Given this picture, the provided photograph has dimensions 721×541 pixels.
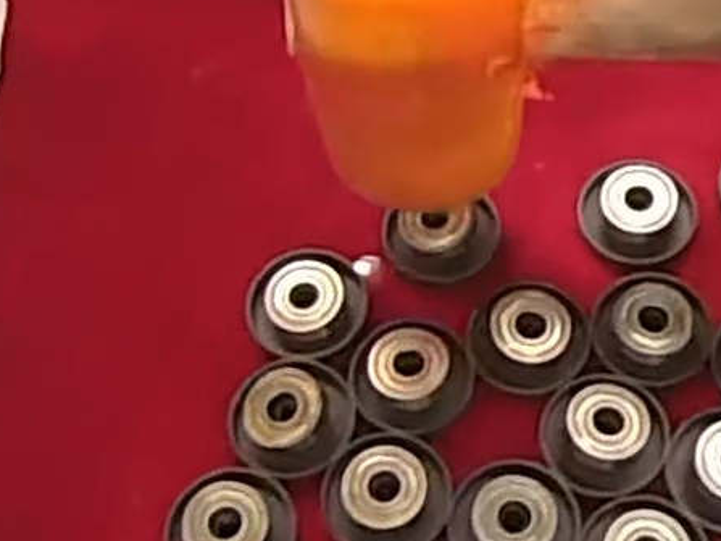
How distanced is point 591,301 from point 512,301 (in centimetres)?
2.6

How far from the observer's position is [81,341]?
349 mm

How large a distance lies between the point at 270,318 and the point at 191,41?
11.0cm

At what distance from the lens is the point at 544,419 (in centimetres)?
31.8

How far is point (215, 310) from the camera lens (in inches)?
13.95

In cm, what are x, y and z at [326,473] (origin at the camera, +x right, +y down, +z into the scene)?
(-0.9, 5.3, 31.4)

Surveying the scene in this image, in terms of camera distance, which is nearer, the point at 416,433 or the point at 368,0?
the point at 368,0

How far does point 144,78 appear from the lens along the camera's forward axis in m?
0.393

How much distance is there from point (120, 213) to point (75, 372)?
5.3 cm

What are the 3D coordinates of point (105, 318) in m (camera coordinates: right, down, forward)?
(-0.072, 0.014, 0.353)

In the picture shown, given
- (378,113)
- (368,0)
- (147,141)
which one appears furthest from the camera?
(147,141)

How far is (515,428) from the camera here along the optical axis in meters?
0.318

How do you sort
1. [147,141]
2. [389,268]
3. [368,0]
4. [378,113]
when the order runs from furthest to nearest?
[147,141], [389,268], [378,113], [368,0]

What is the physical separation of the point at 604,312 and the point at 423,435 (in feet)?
0.201

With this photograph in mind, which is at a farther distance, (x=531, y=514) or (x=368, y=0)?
(x=531, y=514)

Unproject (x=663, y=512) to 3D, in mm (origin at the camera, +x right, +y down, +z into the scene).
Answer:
(77, 61, 298)

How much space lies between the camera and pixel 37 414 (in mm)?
337

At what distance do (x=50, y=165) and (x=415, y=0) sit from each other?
0.539 feet

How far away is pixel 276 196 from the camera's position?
372 millimetres

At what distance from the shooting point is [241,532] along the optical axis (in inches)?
12.04

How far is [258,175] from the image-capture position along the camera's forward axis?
0.377 metres

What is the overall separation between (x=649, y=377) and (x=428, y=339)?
0.060 meters
